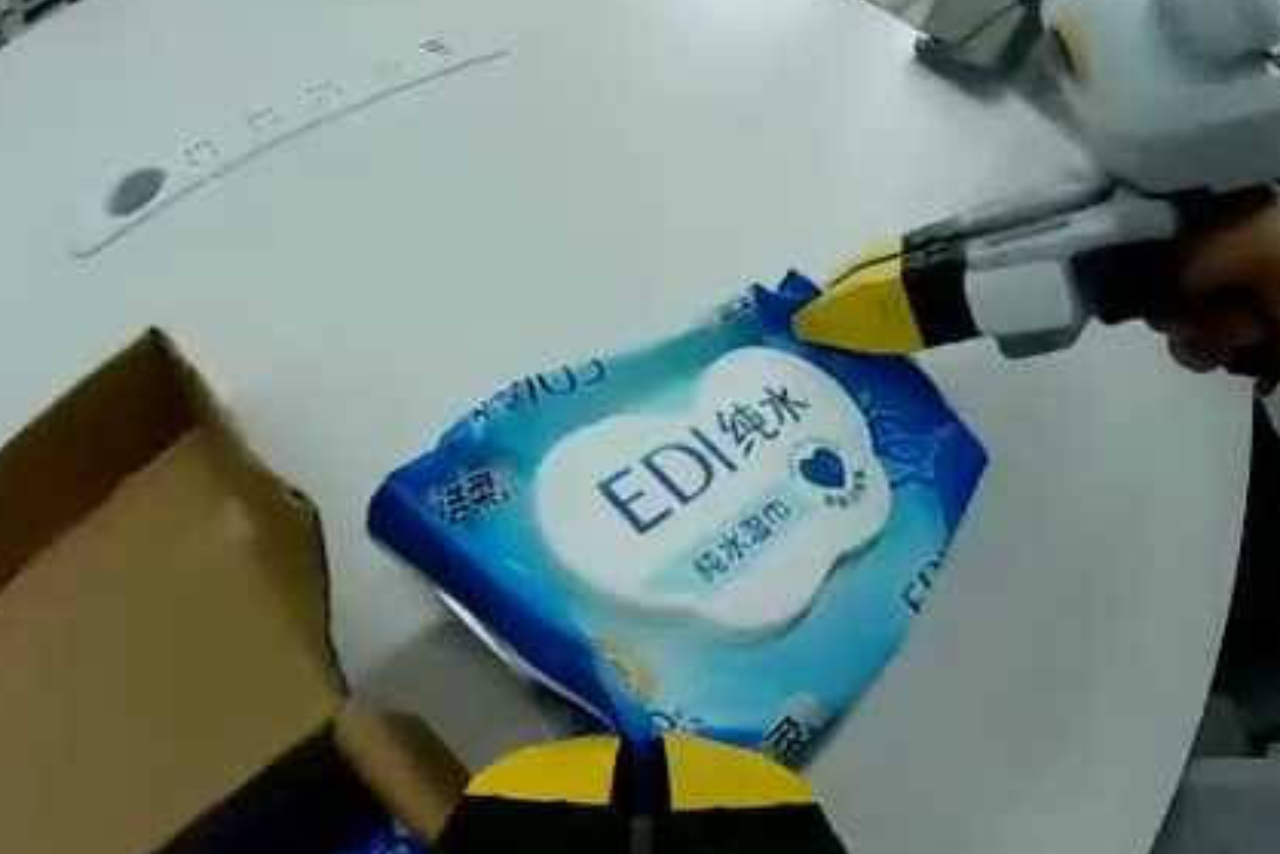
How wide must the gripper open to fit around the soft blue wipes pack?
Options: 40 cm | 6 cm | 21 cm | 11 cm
11 cm
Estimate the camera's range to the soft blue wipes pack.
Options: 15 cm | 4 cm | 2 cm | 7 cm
15 cm
